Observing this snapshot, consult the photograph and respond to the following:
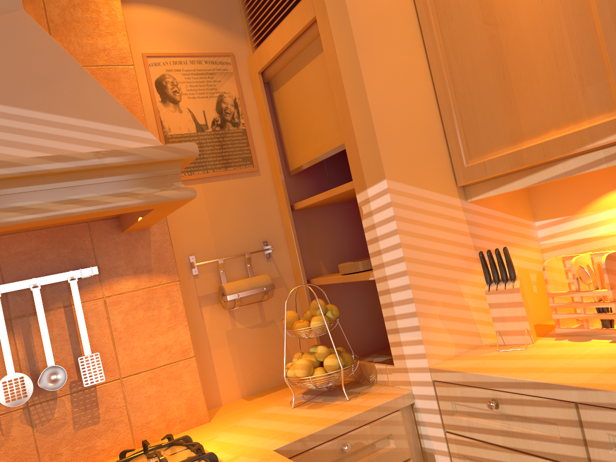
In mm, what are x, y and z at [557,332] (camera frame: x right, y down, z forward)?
(740, 302, 1580)

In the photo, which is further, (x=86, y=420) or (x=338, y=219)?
(x=338, y=219)

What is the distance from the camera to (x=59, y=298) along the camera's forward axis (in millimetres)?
1597

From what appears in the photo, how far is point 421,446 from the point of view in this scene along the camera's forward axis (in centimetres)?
163

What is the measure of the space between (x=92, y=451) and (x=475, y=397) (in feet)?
3.67

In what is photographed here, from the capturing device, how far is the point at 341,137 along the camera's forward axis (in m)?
1.82

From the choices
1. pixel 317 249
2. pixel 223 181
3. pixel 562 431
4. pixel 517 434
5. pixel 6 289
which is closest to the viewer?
pixel 562 431

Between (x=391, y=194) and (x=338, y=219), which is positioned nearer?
(x=391, y=194)

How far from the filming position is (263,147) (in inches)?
85.4

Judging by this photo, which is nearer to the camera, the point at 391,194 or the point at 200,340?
the point at 391,194

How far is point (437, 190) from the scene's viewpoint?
1648 mm

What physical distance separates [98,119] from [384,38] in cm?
87

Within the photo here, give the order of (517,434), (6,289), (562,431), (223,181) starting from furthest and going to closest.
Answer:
1. (223,181)
2. (6,289)
3. (517,434)
4. (562,431)

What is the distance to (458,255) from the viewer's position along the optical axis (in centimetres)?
165

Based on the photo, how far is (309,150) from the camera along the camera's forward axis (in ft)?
6.63

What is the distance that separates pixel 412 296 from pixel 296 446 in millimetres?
526

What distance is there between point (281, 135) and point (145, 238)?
736 mm

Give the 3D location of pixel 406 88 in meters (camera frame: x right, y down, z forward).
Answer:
(0.31, -0.44, 1.65)

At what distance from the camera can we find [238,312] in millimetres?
2021

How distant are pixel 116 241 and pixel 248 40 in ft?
3.34

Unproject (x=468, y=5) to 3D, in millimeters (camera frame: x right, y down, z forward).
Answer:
(465, -650, 1540)

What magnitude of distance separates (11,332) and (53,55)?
785 millimetres

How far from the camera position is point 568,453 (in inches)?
46.5
